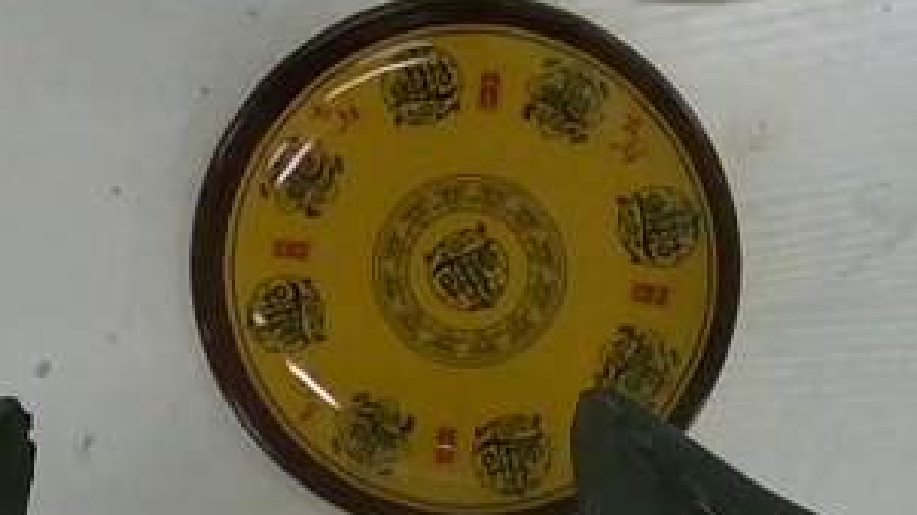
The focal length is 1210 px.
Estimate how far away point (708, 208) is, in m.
0.327
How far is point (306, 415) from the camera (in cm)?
34.8
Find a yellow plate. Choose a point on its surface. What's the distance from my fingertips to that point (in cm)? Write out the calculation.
Where the fingertips would meet: at (298, 421), depth ~ 14.9 cm
Yellow plate: at (467, 223), depth ~ 34.0 cm
Forward = object depth - fingertip depth = 34.0 - 14.9 = 19.1 cm
Right of the fingertips ~ 4.1 cm
Down from the fingertips ~ -3.1 cm
Total distance = sqrt(forward**2 + right**2 + down**2) = sqrt(19.1**2 + 4.1**2 + (-3.1)**2) = 19.8 cm
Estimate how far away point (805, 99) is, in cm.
33.5
